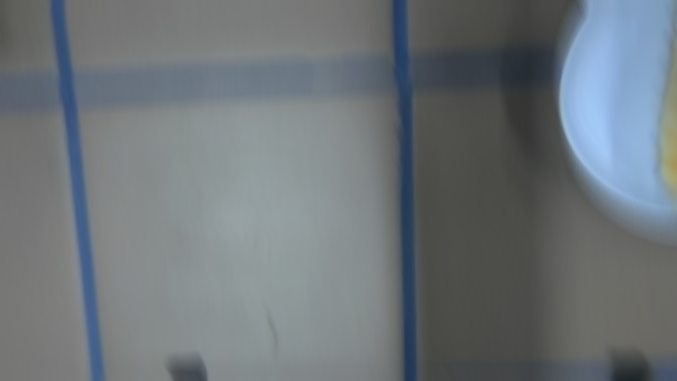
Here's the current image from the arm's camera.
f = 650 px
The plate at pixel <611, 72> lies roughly 37.6 cm from the fingertips.
